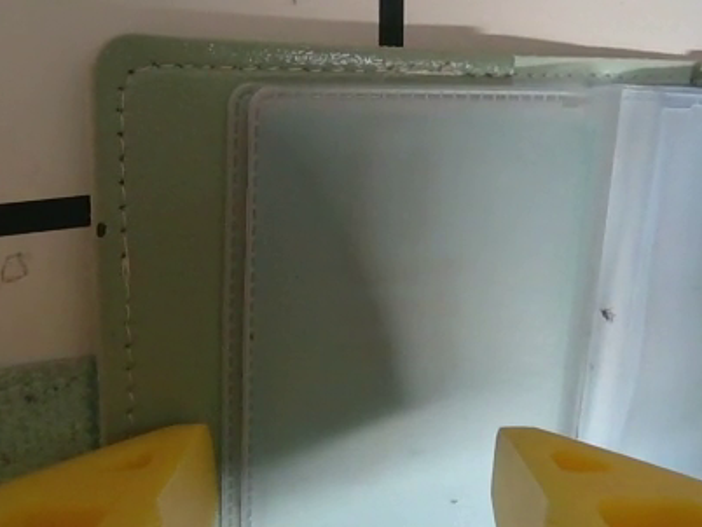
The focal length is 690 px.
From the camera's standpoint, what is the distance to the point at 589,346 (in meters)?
0.121

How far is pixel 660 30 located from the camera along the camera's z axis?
11.6cm

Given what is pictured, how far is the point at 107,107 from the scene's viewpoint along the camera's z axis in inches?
3.18

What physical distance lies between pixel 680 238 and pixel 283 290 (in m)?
0.074

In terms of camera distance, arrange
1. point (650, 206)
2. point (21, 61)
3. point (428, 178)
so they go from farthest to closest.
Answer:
point (650, 206), point (428, 178), point (21, 61)

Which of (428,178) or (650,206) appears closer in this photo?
(428,178)

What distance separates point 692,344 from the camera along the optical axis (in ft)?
0.437

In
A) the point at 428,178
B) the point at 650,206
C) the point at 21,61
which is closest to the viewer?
the point at 21,61

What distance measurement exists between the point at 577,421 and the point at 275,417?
58 millimetres

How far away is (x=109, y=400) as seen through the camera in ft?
0.297

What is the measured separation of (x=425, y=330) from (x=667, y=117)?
0.180ft

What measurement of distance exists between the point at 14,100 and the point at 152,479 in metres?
0.046

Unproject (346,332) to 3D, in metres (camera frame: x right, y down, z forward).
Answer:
(-0.001, 0.010, 0.100)

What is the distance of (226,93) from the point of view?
0.085 meters

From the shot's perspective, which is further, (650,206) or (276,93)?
(650,206)

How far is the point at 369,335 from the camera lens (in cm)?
10.1

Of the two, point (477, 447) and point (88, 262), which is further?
point (477, 447)

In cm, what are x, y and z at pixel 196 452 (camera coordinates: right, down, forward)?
(-1.9, 2.4, 8.8)

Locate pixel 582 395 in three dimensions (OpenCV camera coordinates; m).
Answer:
(0.041, 0.023, 0.124)

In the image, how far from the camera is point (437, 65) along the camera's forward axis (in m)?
0.096

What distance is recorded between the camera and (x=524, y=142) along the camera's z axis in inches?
4.07

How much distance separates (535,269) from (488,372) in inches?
0.72

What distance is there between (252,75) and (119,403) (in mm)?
46
